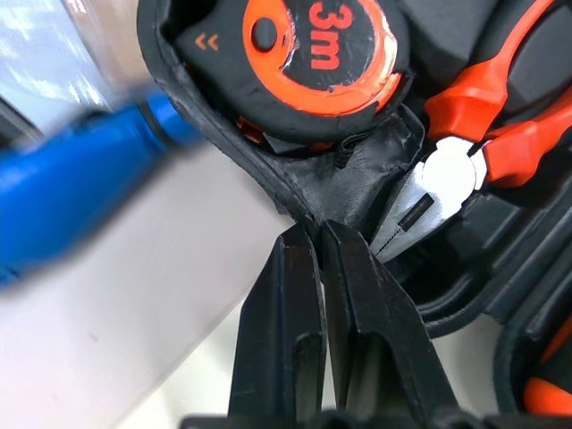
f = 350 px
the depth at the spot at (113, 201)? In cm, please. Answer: Estimated at 22.0 cm.
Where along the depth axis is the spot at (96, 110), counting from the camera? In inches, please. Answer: Approximately 8.2 in.
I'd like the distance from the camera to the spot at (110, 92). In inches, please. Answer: It's roughly 7.9 in from the lens.
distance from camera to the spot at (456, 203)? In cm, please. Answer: Looks like 10.4 cm.
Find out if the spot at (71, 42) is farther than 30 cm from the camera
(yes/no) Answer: No
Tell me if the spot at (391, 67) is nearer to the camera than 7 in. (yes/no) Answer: Yes
